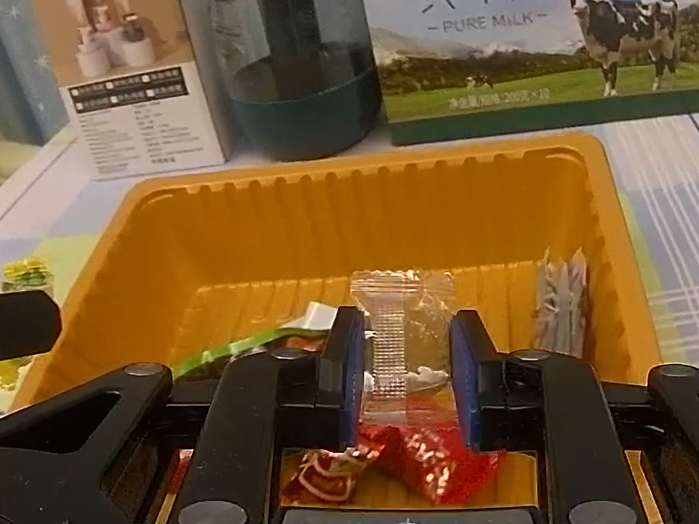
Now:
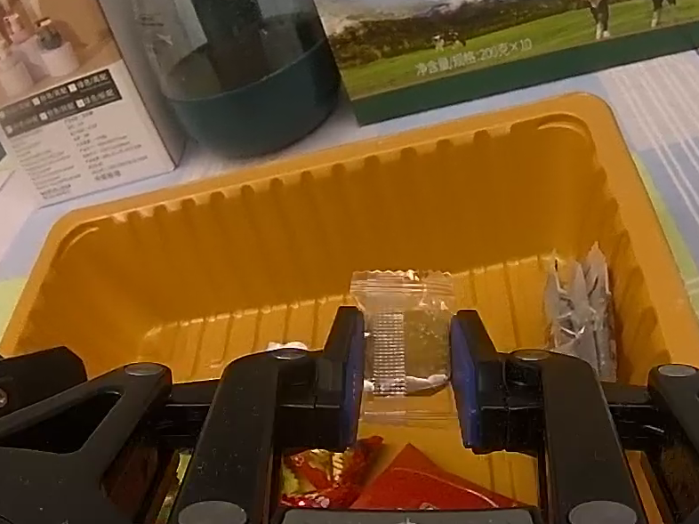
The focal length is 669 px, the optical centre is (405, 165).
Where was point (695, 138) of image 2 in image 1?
[676, 185]
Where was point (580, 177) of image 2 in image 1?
[574, 198]
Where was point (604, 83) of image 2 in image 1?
[606, 132]
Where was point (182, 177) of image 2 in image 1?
[239, 166]
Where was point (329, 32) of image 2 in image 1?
[379, 62]
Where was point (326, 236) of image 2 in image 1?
[365, 223]
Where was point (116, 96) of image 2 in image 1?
[183, 91]
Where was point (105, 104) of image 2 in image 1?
[172, 97]
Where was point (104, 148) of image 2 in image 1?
[165, 135]
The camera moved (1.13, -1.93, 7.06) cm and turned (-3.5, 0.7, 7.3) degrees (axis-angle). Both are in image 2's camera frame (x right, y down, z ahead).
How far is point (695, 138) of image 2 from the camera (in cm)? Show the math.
Match in image 1: (676, 185)
Lens distortion: too large to triangulate
Depth by eye ≈ 34.2 cm
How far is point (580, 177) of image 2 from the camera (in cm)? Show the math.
Match in image 1: (574, 198)
Lens distortion: small
Without the rotation = (574, 198) rotated by (3.5, -0.7, -7.3) degrees = (566, 136)
Disparity in y = 136 - 177 = -41 px
Pixels from centre = 136 - 165 = -29 px
Depth = (focal length × move down - pixels from centre × move ahead) / disparity = (669 × (-1.93) - (-29) × 7.06) / (-41) = (-1291.17 - (-204.74)) / (-41) = -1086.43 / (-41) = 26.5 cm
